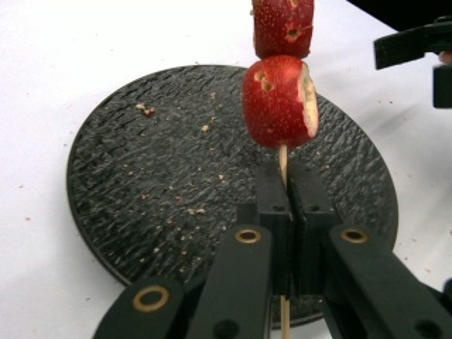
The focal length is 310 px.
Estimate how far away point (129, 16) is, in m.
0.329
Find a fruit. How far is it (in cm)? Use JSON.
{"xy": [283, 17], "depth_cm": 9.3}
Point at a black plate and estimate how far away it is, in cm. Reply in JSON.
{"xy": [160, 178], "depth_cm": 18.9}
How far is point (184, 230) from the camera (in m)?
0.170
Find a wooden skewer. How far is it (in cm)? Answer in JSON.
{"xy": [283, 151], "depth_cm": 9.9}
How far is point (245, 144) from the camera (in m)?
0.228
